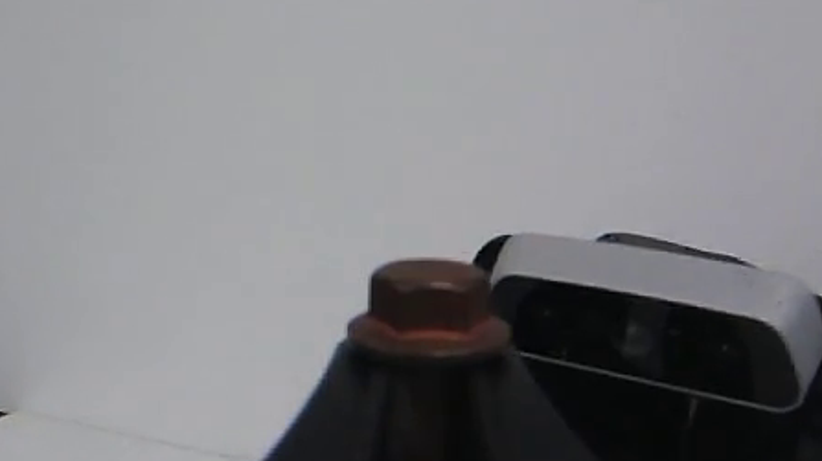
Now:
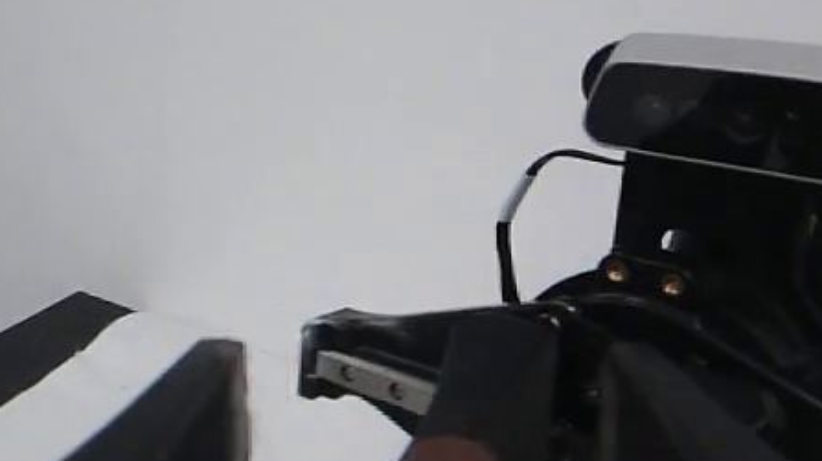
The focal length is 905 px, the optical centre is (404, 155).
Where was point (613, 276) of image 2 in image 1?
moved
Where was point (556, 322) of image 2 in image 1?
moved
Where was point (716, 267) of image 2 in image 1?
moved
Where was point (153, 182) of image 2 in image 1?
[10, 280]
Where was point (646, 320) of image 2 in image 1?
moved
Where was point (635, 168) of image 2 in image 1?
moved
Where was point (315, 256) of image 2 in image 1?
[189, 339]
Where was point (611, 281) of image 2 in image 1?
moved
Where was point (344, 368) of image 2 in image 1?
moved
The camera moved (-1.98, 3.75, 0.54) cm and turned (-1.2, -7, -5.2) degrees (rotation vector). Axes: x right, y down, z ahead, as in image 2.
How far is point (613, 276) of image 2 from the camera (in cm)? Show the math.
In image 1: it moved, so can't triangulate
Depth ~ 20.2 cm
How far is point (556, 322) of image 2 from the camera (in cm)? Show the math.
In image 1: it moved, so can't triangulate
Depth ~ 19.3 cm
